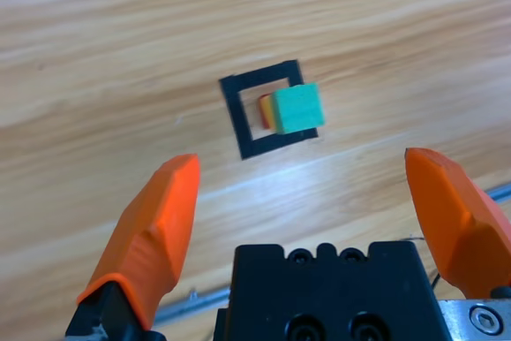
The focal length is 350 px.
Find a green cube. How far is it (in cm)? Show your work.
Location: (296, 105)
Edge pixels: (273, 113), (320, 103)
Size in the image = √((320 - 273)² + (113 - 103)²) = 48 px
True size ≈ 4.5 cm
Depth = focal length · true size / size in the image = 350 · 4.5 / 48 = 32.8 cm
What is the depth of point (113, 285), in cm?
7.9
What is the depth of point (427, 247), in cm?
46.9
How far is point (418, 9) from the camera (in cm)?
46.5
